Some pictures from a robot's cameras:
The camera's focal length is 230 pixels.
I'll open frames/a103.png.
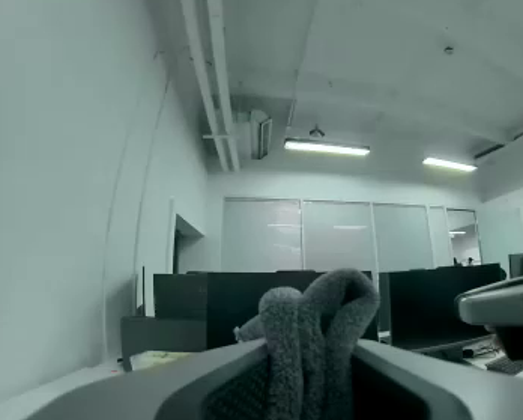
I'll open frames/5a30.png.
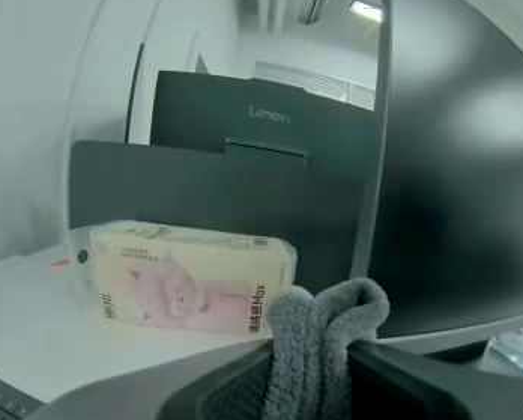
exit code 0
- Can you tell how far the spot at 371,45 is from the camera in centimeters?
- 243cm.
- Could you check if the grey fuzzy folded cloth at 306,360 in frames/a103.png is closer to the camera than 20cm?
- Yes.
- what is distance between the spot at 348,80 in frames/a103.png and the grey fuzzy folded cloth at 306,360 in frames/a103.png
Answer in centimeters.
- 338cm.
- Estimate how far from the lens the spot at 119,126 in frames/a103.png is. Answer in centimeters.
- 126cm.
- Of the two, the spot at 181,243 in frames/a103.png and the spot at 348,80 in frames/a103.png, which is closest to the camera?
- The spot at 348,80 in frames/a103.png.
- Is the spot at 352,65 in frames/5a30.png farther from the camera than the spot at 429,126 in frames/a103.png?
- No.
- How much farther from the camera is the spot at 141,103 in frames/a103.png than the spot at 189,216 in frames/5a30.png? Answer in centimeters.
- 110cm.
